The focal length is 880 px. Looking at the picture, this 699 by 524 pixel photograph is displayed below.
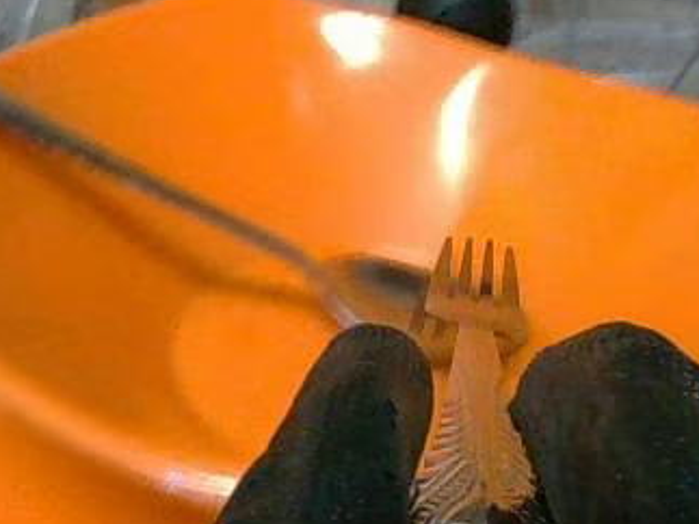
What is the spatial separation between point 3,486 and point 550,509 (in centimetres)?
13.0

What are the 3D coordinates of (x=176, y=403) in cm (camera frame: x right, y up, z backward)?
(-3.9, -3.2, -19.6)

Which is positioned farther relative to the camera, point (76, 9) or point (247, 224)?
point (76, 9)

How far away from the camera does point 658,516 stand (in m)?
0.062

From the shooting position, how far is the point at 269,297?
0.229 m

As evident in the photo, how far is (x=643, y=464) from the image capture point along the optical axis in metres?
0.067

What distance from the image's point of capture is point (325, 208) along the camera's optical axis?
0.812 ft

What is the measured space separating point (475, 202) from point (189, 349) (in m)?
0.090

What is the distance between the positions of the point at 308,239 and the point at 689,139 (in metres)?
0.106

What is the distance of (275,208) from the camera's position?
24.3cm

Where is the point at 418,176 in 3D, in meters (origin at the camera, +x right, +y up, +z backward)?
(0.020, 0.025, -0.251)

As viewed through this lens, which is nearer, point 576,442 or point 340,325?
point 576,442

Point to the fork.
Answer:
(468,343)

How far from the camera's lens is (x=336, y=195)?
24.9cm

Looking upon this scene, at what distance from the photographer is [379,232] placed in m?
0.246

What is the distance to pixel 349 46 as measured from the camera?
0.843ft

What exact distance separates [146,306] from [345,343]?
128mm

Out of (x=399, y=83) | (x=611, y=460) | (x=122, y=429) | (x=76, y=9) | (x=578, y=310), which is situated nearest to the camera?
(x=611, y=460)
